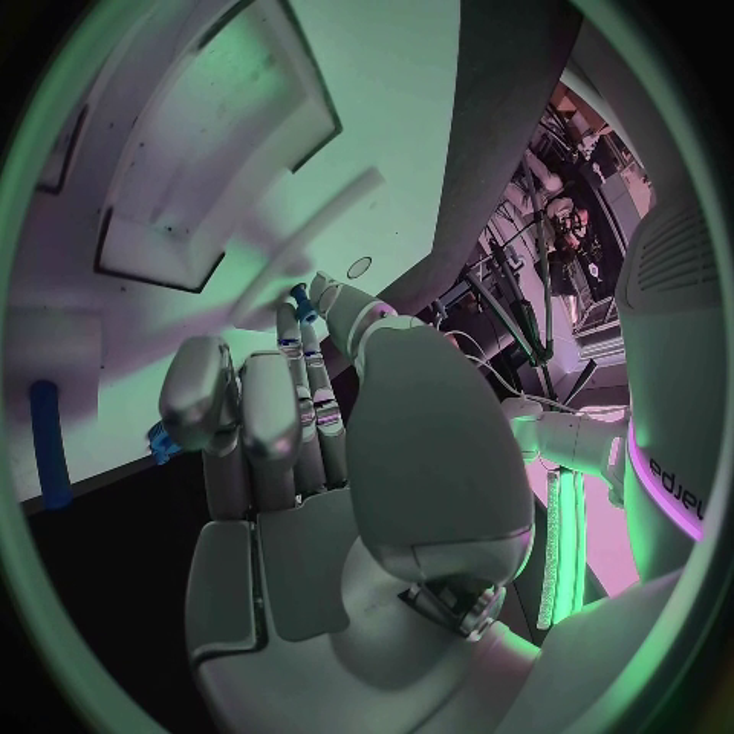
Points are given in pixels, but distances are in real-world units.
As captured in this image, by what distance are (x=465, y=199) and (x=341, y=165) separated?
16.2 centimetres

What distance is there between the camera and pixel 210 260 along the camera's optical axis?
55 millimetres

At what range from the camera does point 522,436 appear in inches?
14.25

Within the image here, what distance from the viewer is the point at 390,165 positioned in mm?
89

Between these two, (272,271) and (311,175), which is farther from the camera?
(272,271)

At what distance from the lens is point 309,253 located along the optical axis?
106 mm

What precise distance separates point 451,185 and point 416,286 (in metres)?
0.209

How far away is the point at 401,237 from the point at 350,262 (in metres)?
0.056

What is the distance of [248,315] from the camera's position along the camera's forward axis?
11.6cm

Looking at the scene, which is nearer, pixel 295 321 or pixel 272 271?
pixel 272 271

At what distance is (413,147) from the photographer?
8.4 centimetres

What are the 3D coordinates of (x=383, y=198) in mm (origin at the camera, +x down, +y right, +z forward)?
(-80, 13, 106)

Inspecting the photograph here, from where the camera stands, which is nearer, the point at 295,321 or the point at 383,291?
the point at 295,321

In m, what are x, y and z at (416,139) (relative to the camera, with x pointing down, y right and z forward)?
(-0.096, 0.029, 0.081)

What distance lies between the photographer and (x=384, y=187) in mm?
99

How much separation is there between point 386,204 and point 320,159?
59mm

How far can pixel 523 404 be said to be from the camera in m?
0.374

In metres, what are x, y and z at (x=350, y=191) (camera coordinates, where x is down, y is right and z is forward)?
(-0.071, -0.005, 0.090)

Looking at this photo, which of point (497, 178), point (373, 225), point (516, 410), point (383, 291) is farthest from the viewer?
point (516, 410)

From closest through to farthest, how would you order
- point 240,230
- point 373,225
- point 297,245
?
point 240,230 → point 297,245 → point 373,225

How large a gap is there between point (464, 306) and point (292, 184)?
157.2 cm

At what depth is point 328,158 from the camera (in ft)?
0.224

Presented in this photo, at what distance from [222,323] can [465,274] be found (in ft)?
2.077
